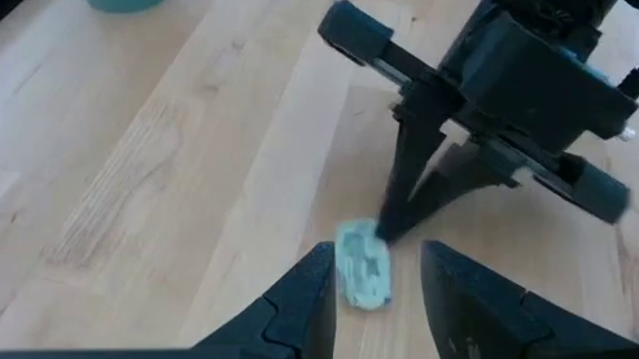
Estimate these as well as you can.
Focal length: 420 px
Say which is nearer to the lens: the spot at pixel (360, 162) or the spot at pixel (552, 71).
The spot at pixel (552, 71).
i need the depth for the spot at pixel (248, 11)
I need it in cm.
36.0 cm.
what is distance of the spot at pixel (344, 20) to the camera
I need it in cm.
20.1 cm.
Give me the depth of the spot at pixel (329, 140). I need it in cm.
28.4 cm.
Find the depth of the spot at pixel (211, 180). I need it in cm.
26.6 cm.
How far does the camera sit from the spot at pixel (116, 136) in cm?
28.6 cm.
